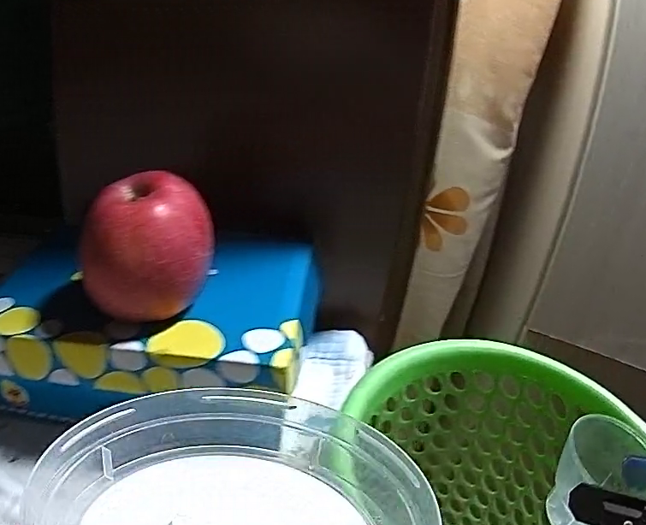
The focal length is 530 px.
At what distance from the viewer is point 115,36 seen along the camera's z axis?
367mm

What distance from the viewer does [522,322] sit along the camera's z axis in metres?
0.68

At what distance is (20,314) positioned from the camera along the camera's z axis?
1.000 ft

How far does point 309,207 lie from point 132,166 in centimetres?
14.9

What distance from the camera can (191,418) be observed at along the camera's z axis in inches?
5.46

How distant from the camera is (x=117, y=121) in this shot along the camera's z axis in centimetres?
39.9

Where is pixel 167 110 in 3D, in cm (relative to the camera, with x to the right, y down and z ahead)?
(-11.5, -12.3, 39.1)

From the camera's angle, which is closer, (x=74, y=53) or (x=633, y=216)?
(x=74, y=53)

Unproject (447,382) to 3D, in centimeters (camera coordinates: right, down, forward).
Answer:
(9.5, 8.7, 38.5)

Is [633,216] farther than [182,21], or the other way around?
[633,216]

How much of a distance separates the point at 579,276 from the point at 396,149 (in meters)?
0.38

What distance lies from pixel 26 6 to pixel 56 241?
0.32 metres

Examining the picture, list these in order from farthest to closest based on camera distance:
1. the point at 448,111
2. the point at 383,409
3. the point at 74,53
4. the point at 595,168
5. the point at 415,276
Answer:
the point at 415,276 → the point at 448,111 → the point at 595,168 → the point at 74,53 → the point at 383,409

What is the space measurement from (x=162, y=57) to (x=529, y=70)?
0.46 meters

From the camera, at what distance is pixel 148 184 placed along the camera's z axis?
299 millimetres

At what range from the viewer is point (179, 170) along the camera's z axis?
1.348ft

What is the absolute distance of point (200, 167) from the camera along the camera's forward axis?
407 millimetres
